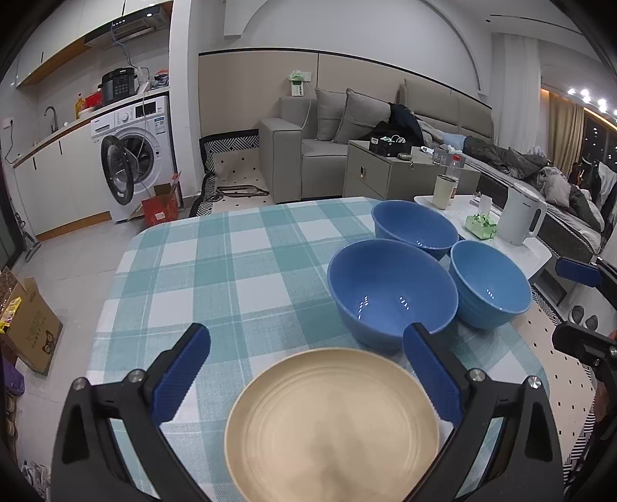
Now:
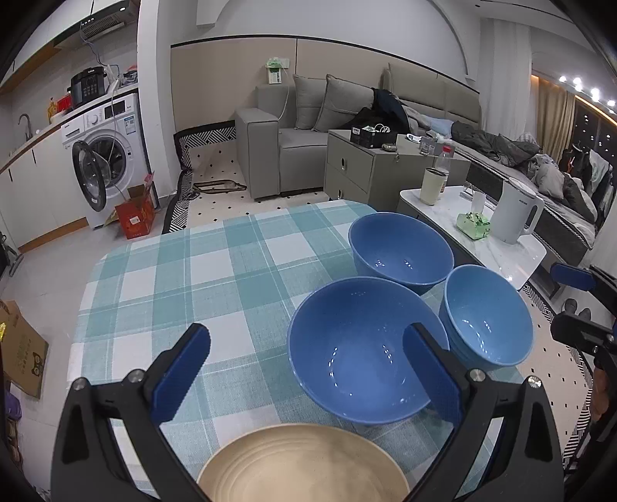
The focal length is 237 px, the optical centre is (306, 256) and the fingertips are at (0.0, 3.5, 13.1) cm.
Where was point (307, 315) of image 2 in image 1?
[340, 267]
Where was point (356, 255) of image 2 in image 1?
[377, 227]
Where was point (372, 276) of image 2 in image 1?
[392, 239]
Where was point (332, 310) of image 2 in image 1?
[360, 265]
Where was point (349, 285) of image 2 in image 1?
[373, 245]
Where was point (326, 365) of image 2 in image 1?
[357, 309]
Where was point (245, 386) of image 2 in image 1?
[282, 330]
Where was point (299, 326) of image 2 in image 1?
[332, 275]
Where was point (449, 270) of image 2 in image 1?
[455, 242]
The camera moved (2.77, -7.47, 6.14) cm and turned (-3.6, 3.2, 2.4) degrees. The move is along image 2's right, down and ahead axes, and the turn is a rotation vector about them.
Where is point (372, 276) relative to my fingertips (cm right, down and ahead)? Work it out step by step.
Same point in image 1: (392, 239)
Lens distortion: small
Without the rotation = (392, 239) rotated by (3.6, -3.2, -2.4) degrees = (377, 221)
Disparity in y = 221 - 276 = -55 px
Pixels from centre = 221 - 256 = -35 px
Depth = (focal length * move down - pixels from centre * move ahead) / disparity = (237 * (-7.47) - (-35) * 6.14) / (-55) = (-1770.39 - (-214.9)) / (-55) = -1555.49 / (-55) = 28.3 cm
Right of the camera ≈ 8.1 cm
Down from the camera ≈ 2.5 cm
From the fingertips = (right, down, depth) - fingertips = (8.1, 2.5, 28.3) - (0.0, 3.5, 13.1) = (8.1, -1.0, 15.2) cm
Between the fingers? no
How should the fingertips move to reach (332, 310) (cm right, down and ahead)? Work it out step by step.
Same point in image 1: (360, 265)
Lens distortion: small
Without the rotation = (360, 265) rotated by (3.6, -3.2, -2.4) degrees = (346, 248)
Disparity in y = 248 - 310 = -62 px
Pixels from centre = 248 - 256 = -8 px
Depth = (focal length * move down - pixels from centre * move ahead) / disparity = (237 * (-7.47) - (-8) * 6.14) / (-62) = (-1770.39 - (-49.12)) / (-62) = -1721.27 / (-62) = 27.8 cm
Right of the camera = (x - centre x) * depth / focal length = (332 - 306) * 27.8 / 237 = 3.0 cm
Down from the camera = (y - centre y) * depth / focal length = (310 - 256) * 27.8 / 237 = 6.3 cm
From the fingertips = (right, down, depth) - fingertips = (3.0, 6.3, 27.8) - (0.0, 3.5, 13.1) = (3.0, 2.8, 14.7) cm
Between the fingers? no
